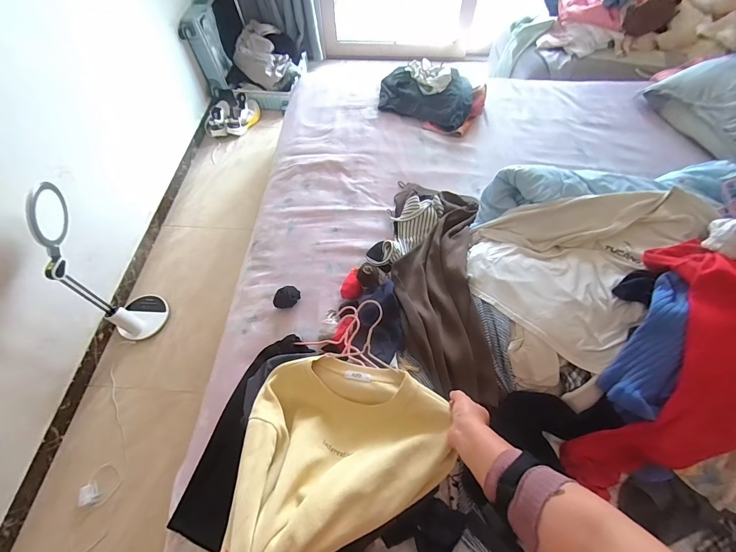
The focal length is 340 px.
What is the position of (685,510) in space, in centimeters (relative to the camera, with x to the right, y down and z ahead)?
(61.2, 45.2, 65.2)

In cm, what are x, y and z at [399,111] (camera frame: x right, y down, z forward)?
(12.3, -63.4, 130.7)

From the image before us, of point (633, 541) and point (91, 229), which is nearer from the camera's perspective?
point (633, 541)

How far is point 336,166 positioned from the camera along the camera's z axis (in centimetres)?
117.0

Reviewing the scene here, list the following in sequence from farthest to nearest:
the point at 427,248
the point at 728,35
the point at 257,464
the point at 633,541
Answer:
the point at 728,35, the point at 427,248, the point at 257,464, the point at 633,541

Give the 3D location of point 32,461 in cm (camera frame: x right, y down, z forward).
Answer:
(-106.5, 59.1, 107.6)

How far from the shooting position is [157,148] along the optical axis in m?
1.564

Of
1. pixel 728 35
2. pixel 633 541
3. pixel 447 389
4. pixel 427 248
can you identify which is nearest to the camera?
pixel 633 541

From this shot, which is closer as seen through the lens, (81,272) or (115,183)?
(81,272)

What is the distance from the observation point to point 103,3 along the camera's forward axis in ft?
4.189

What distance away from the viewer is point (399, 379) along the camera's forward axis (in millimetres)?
650

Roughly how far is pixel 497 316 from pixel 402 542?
0.493m

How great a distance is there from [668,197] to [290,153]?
3.593 feet

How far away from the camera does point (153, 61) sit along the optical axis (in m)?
1.521

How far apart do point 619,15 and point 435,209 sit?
4.611 ft

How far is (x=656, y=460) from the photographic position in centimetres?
63.3

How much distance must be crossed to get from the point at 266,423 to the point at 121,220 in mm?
1188

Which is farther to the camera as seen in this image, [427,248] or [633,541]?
[427,248]

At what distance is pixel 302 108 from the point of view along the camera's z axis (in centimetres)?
132.7

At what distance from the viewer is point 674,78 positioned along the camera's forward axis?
4.061 feet

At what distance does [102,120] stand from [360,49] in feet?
5.277

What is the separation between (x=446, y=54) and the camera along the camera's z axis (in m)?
2.205

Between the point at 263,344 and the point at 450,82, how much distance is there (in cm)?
116.8
